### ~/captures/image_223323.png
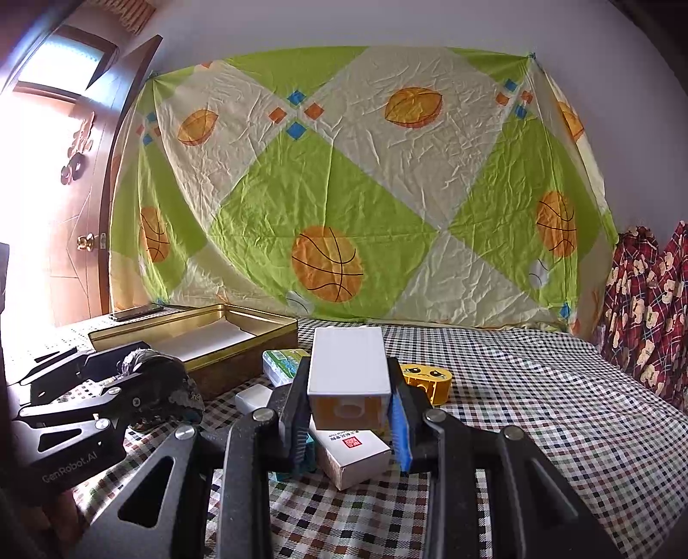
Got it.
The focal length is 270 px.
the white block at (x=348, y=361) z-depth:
10.4 cm
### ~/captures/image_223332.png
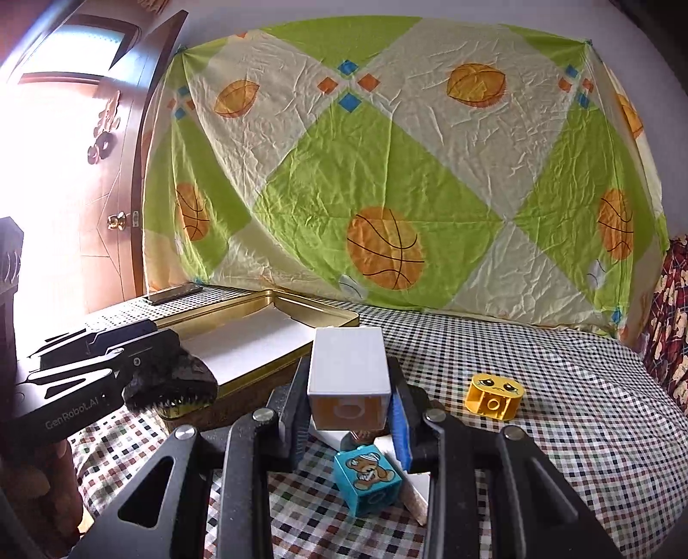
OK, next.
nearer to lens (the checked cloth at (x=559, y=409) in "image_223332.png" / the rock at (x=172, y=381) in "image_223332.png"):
the rock
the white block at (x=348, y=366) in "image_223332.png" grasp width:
3.1 cm
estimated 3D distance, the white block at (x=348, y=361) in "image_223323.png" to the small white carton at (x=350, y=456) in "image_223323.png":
9.2 cm
